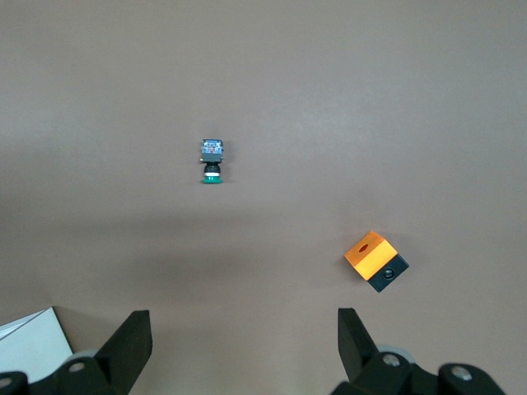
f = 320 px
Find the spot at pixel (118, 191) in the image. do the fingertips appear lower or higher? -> lower
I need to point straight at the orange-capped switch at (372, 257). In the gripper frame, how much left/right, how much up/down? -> 19.6 cm to the right, 8.3 cm down
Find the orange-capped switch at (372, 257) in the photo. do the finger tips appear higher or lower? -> lower
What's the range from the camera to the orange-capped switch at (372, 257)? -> 54.1 cm
